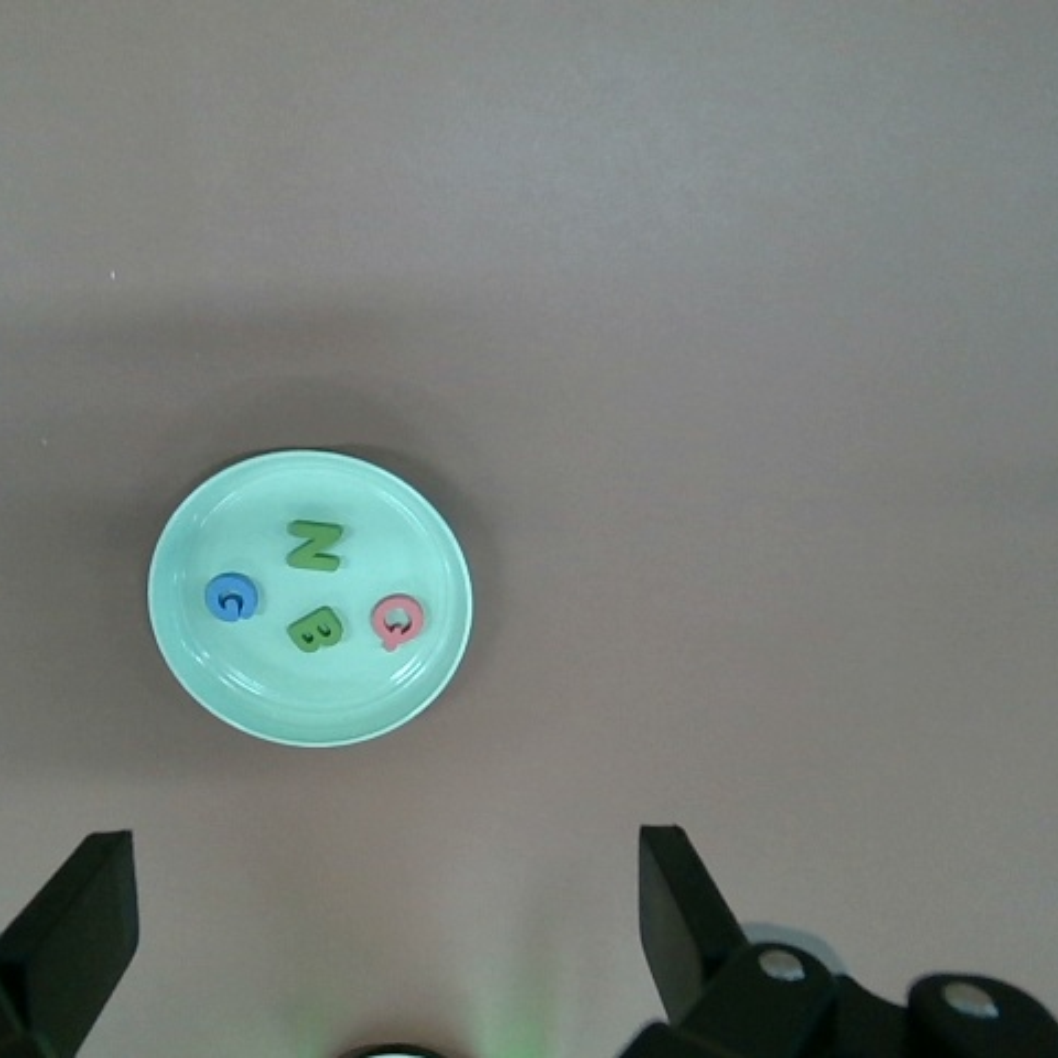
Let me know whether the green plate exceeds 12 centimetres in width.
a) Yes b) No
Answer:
a
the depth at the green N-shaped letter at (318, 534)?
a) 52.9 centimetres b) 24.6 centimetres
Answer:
a
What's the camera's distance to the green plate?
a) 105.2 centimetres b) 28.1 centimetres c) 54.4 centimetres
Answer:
c
